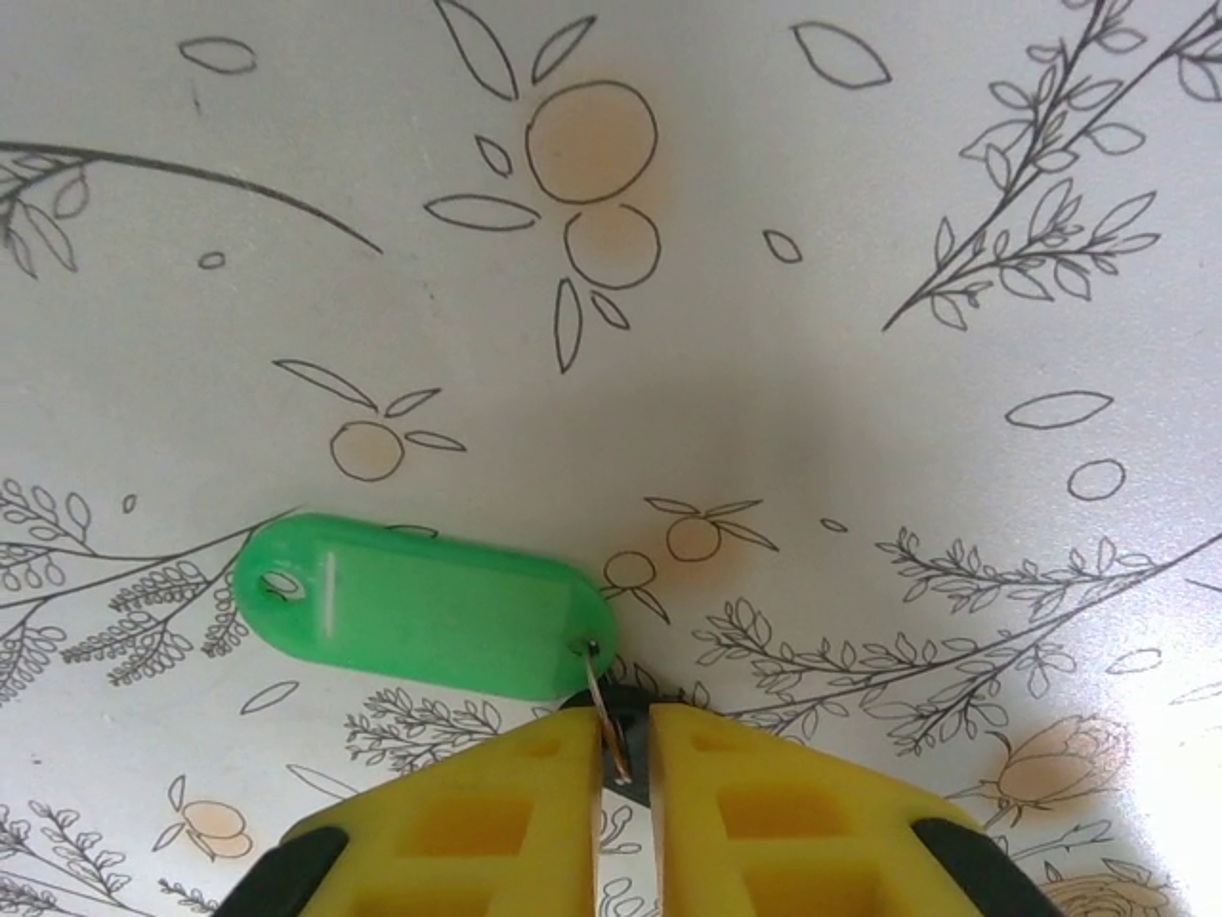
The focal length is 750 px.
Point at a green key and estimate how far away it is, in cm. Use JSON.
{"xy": [346, 593], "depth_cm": 9.4}
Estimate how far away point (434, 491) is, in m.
0.089
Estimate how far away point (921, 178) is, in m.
0.072
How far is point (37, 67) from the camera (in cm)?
6.9
